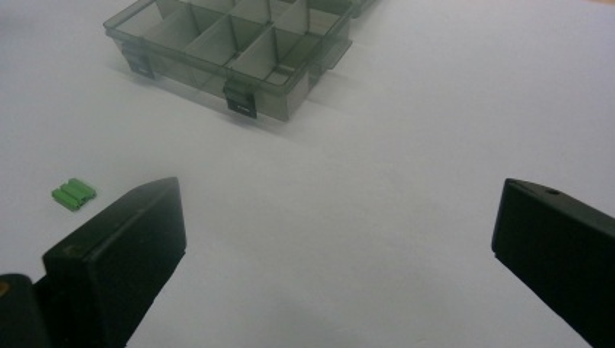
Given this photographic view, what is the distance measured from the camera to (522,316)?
179 millimetres

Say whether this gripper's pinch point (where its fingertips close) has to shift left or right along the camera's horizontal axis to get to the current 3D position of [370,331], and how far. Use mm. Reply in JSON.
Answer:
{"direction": "right", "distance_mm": 27}

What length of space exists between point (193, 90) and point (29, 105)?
156 millimetres

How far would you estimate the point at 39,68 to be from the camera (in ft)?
1.059

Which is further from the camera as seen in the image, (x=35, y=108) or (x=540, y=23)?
(x=540, y=23)

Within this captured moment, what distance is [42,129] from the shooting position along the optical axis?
276 mm

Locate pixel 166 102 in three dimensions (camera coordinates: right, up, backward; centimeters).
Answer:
(-12.9, 6.5, -28.7)

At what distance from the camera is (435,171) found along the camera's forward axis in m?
0.235

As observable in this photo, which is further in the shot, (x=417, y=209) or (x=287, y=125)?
(x=287, y=125)

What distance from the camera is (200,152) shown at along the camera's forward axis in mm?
253

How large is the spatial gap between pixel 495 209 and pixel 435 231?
47 millimetres

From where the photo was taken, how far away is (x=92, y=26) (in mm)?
361

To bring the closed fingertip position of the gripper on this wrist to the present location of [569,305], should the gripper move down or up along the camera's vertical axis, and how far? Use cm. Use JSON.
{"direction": "down", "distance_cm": 2.3}

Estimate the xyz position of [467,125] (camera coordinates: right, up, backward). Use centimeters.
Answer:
(13.2, 4.0, -25.8)

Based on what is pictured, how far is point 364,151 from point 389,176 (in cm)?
2.8

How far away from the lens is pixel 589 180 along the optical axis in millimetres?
226

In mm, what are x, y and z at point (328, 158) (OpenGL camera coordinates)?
(17, 12, -245)

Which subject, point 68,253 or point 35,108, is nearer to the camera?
point 68,253

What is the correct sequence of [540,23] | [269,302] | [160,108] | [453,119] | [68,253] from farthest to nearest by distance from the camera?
[540,23] → [160,108] → [453,119] → [269,302] → [68,253]

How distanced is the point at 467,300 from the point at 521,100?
187 mm

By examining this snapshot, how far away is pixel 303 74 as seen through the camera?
0.246m

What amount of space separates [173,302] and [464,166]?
8.74 inches

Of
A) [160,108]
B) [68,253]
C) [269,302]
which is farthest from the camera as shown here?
[160,108]

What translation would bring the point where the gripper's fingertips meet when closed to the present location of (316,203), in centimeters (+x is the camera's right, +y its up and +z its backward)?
(-0.2, -1.5, -11.2)

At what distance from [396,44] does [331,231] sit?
0.704 ft

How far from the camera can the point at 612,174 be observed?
228mm

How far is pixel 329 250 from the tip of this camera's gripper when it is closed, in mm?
103
